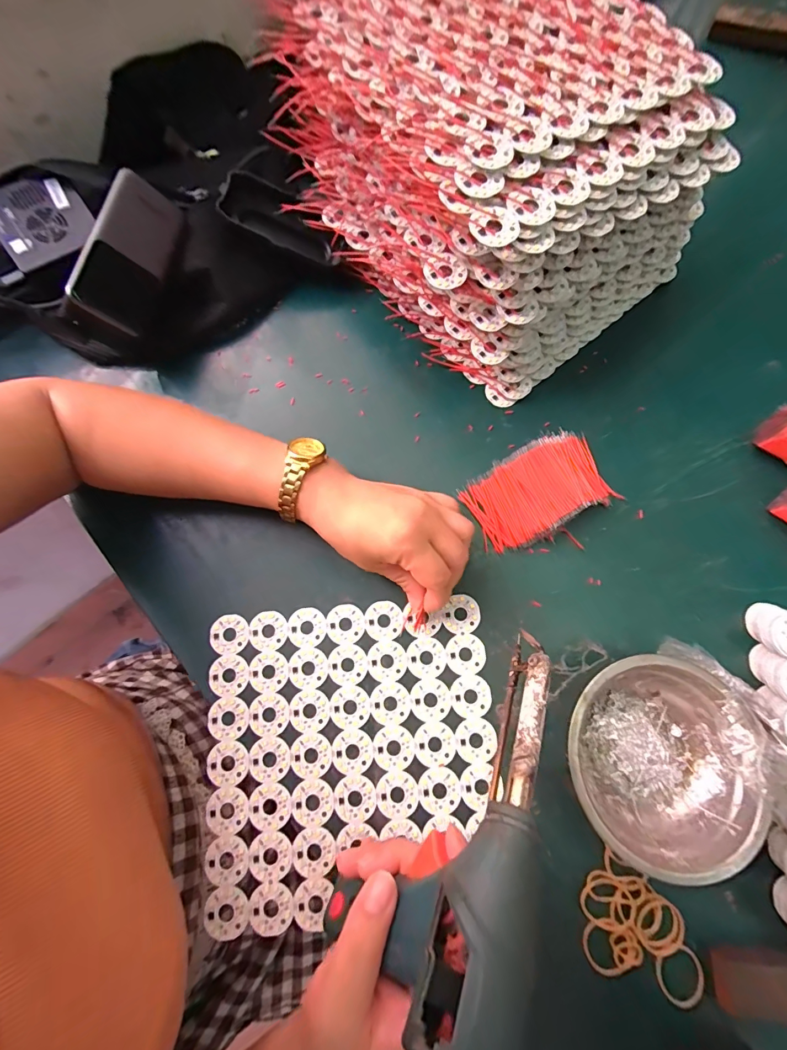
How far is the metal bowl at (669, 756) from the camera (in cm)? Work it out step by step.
Endpoints: (669, 656), (669, 885)
Real size ≈ 15.8 cm
Size in the image = 885 - 656 = 229 px
Focal length ≈ 400 px
Depth = focal length × real size / size in the image = 400 × 15.8 / 229 = 27.6 cm
